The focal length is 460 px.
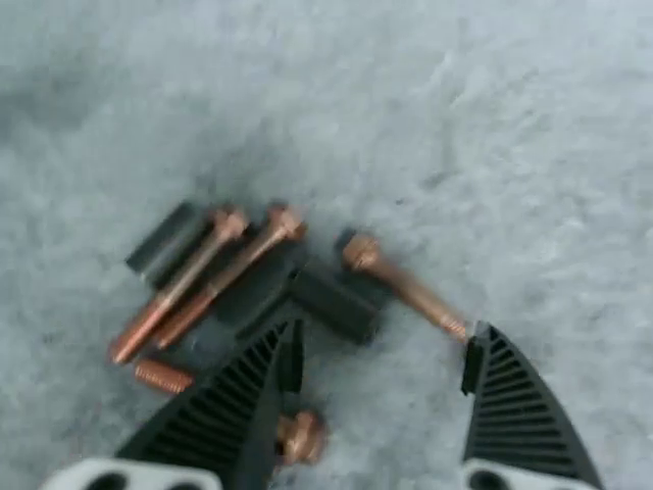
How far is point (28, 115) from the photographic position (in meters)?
0.224

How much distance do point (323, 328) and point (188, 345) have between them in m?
0.052

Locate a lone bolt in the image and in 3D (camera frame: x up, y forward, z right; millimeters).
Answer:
[403, 287], at (-16, 173, 25)

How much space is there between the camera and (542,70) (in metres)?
0.218

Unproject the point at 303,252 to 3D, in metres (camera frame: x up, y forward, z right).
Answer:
(-0.003, 0.188, -0.014)

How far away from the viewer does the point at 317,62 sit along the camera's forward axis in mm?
228

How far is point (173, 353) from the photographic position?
0.176 meters

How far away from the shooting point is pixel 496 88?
216mm

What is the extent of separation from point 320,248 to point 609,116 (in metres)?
0.142

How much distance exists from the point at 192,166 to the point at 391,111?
9.4 cm

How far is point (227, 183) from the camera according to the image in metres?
0.203

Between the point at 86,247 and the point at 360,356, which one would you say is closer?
the point at 360,356

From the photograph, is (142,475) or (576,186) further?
(576,186)

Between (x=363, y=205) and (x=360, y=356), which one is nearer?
(x=360, y=356)

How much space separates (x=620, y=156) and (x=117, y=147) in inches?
8.81

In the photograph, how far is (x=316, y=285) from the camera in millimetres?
169

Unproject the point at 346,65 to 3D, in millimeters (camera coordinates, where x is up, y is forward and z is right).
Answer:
(88, 226, 4)

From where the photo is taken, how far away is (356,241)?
0.580 feet
